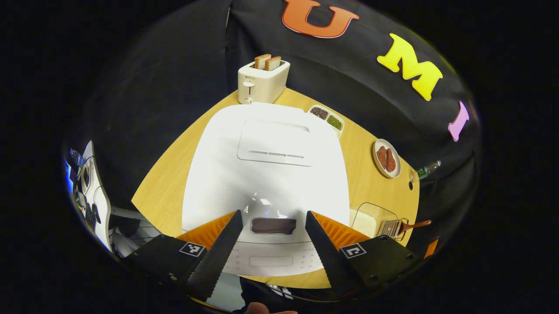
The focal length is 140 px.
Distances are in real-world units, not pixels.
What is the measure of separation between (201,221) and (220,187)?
0.05 metres

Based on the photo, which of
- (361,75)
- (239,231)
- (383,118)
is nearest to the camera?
(239,231)

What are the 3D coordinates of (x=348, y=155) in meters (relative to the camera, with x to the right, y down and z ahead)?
(0.230, -0.014, 0.423)

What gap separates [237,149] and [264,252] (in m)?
0.15

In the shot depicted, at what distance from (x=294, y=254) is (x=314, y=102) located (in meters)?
0.57

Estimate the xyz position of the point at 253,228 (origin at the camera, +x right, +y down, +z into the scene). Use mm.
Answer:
(-29, 90, 139)

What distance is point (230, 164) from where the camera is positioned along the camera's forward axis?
0.561 feet

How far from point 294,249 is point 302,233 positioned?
0.03 metres

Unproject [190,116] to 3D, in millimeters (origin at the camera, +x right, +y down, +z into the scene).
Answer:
(-509, -277, 649)

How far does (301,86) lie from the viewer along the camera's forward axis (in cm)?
55.3

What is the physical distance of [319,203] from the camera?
0.537 ft

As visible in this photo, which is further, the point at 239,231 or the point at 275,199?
the point at 275,199

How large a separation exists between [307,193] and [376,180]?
0.39 m

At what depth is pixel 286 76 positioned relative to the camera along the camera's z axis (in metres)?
0.43

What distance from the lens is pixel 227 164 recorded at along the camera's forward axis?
17.0 centimetres

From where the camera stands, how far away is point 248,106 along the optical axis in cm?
22.5

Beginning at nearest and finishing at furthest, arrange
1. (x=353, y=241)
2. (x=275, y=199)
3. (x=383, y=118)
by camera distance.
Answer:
1. (x=353, y=241)
2. (x=275, y=199)
3. (x=383, y=118)

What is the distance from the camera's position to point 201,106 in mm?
655

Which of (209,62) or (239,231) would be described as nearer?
(239,231)

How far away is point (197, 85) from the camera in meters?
0.52

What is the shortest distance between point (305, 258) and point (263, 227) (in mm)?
68

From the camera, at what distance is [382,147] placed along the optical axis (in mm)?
466
